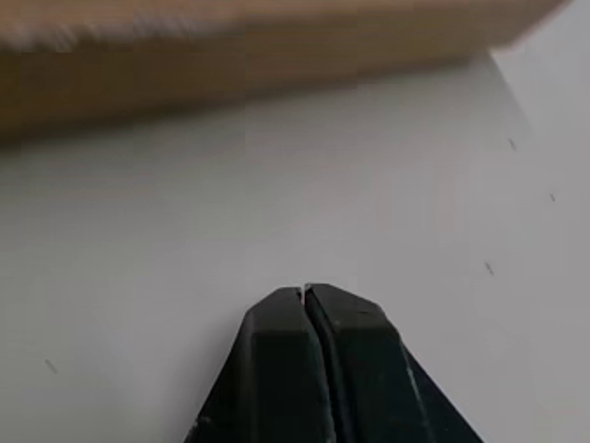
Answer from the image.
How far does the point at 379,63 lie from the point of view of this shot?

0.149 m

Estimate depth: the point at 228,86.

0.115 m

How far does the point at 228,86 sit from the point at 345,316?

0.050 m

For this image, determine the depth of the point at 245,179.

0.115 m

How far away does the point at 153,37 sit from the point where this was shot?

0.088 m

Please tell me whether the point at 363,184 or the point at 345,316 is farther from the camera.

the point at 363,184

